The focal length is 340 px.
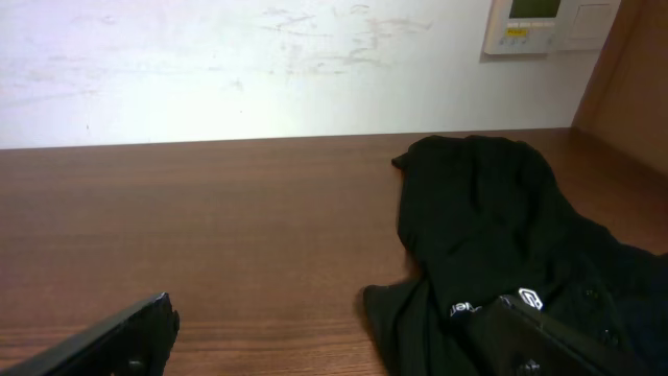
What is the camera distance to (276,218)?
41.1cm

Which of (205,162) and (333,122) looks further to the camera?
(333,122)

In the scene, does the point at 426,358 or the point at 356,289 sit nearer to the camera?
the point at 426,358

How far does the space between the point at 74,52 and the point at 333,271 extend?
52.1cm

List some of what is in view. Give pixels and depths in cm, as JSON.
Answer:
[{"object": "white wall", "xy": [261, 63], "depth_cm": 54.9}]

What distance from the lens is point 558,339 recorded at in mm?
68

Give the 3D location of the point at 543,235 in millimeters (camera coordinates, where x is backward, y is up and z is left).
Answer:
(-353, -51, -223)

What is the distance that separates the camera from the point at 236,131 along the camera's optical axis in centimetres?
60.5

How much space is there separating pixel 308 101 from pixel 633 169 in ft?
1.73

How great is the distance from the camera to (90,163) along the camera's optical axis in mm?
534

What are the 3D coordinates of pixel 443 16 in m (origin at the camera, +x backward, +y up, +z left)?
(-0.540, 0.274, -0.180)

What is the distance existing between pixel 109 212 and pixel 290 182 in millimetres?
233

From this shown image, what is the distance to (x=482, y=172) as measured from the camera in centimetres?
46.5

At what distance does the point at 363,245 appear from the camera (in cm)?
36.9

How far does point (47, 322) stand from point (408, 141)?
535 millimetres

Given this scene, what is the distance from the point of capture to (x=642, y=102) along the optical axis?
1.794 ft

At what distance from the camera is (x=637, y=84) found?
0.55 metres
